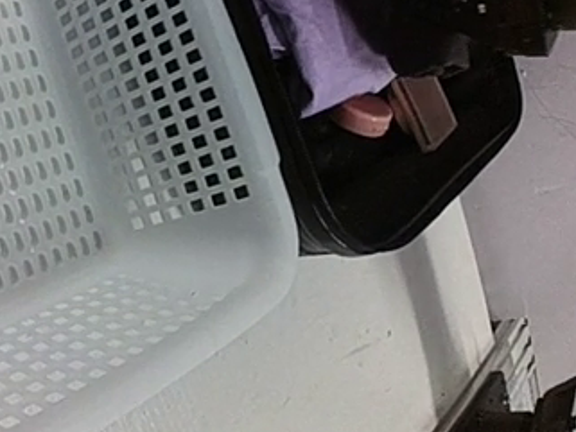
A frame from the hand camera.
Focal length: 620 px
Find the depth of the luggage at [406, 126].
I'd estimate 19.1 in.

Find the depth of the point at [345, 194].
I'd estimate 16.2 in.

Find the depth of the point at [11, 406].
I'd estimate 8.1 in.

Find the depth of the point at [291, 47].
I'd estimate 14.4 in.

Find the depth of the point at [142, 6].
I'd estimate 11.7 in.

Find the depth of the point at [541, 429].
I'd estimate 21.5 in.

